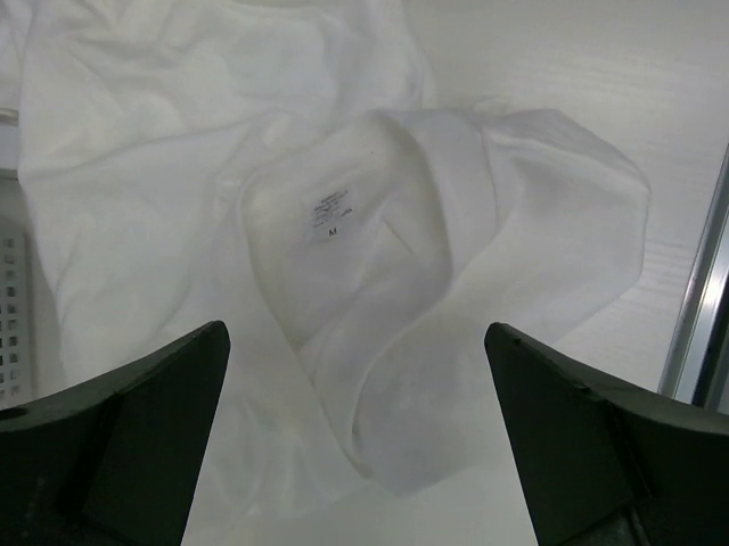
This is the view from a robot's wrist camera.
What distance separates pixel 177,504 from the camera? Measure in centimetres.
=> 10.7
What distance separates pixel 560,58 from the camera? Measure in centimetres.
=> 23.4
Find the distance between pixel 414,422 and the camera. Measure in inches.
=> 7.9
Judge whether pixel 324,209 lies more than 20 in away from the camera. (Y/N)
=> N
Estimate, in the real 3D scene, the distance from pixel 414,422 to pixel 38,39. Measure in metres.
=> 0.290
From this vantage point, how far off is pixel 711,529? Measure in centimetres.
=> 6.0
